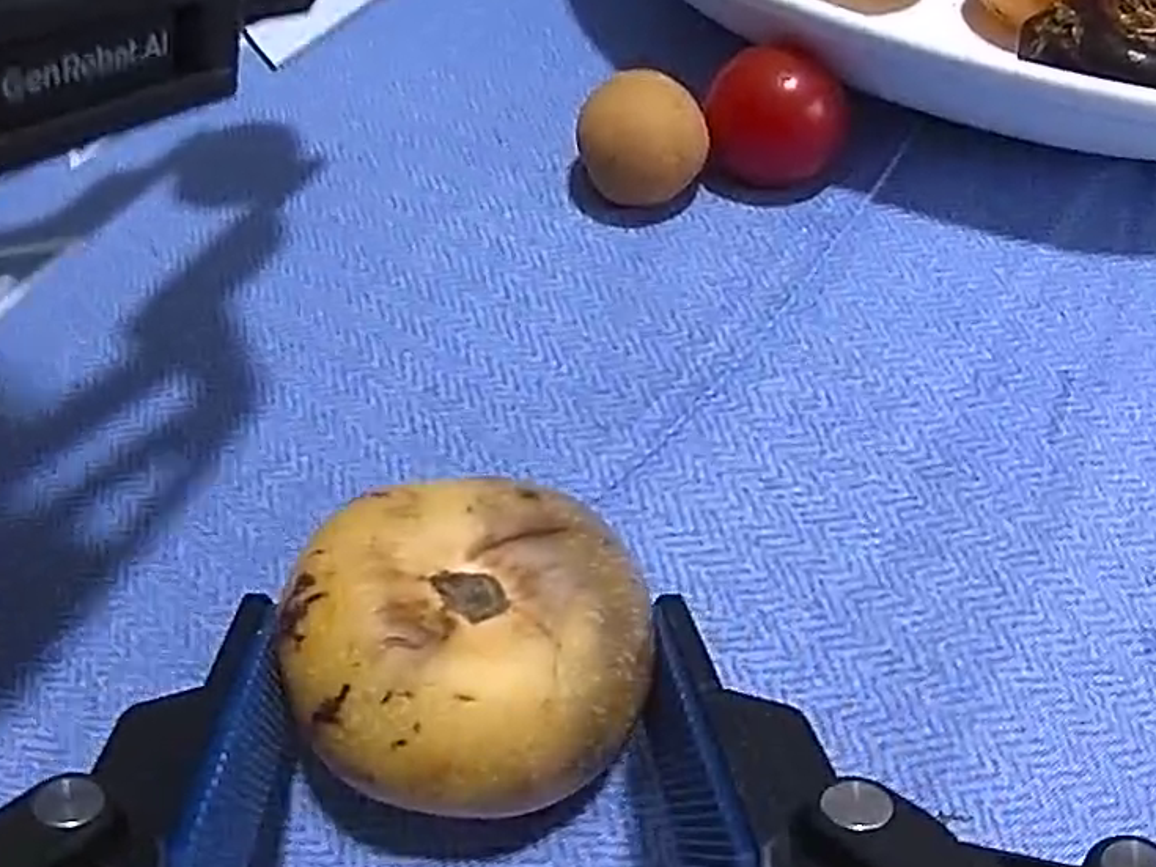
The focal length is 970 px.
Identify the smaller object in real life: the red tomato at [771, 107] or the tan fruit at [464, 633]. -> The red tomato
quick one: does the tan fruit at [464, 633] move right or left to get to the red tomato at [771, 107]? -> Right
Is the white plate at [919, 57] to the right of the tan fruit at [464, 633] or to the left of it, in the image? -> Right
From where the camera sits, is the tan fruit at [464, 633] farther or closer than the white plate at [919, 57]? -> Closer
To bring the red tomato at [771, 107] over to the tan fruit at [464, 633], does the robot need to move it down or up in the image? -> Down
Does the tan fruit at [464, 633] lie farther from the camera than the red tomato at [771, 107], or closer to it? -> Closer
